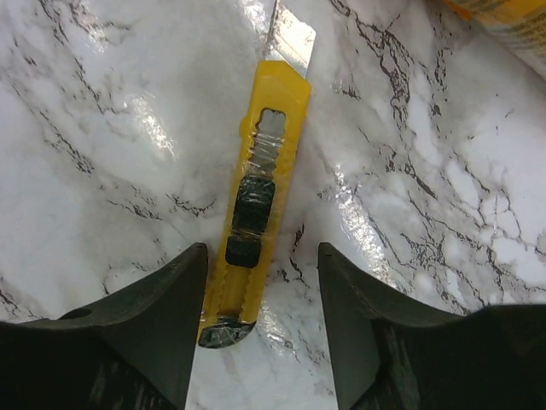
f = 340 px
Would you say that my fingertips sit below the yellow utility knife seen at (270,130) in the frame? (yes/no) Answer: Yes
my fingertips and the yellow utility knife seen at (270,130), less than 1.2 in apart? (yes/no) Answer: No
